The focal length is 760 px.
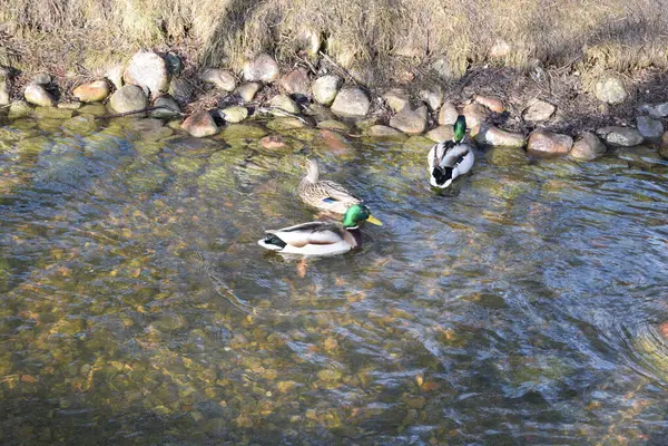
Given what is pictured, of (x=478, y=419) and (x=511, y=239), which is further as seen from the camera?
(x=511, y=239)

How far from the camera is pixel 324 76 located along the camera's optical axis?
1098 cm

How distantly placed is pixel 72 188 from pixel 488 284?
14.7 ft

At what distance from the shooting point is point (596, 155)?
10.0 m

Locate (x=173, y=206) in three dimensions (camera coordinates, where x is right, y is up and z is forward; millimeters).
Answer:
(-1686, 169, 7980)

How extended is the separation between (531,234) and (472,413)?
3053 millimetres

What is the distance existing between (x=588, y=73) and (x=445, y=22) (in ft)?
7.36

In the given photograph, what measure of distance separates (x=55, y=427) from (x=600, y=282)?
4.81m

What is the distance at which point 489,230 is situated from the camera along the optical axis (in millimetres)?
7957

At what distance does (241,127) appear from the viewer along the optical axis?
10.2m

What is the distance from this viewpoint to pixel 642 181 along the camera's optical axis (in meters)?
9.41

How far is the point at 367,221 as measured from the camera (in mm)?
7996

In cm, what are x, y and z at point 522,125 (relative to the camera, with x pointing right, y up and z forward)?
(264, 136, 1067)

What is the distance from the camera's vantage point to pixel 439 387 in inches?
218

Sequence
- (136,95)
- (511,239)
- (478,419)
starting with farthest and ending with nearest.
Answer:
1. (136,95)
2. (511,239)
3. (478,419)

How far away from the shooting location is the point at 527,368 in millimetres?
5785

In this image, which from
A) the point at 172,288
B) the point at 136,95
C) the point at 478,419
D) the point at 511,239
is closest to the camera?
the point at 478,419

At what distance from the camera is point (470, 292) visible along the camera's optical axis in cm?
677

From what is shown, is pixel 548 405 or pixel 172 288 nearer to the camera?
pixel 548 405

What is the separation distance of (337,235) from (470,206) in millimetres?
1898

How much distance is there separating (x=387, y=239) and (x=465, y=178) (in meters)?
1.97

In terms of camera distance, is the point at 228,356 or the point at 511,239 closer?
the point at 228,356

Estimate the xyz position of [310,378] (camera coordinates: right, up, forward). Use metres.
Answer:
(-0.18, -1.14, 5.59)
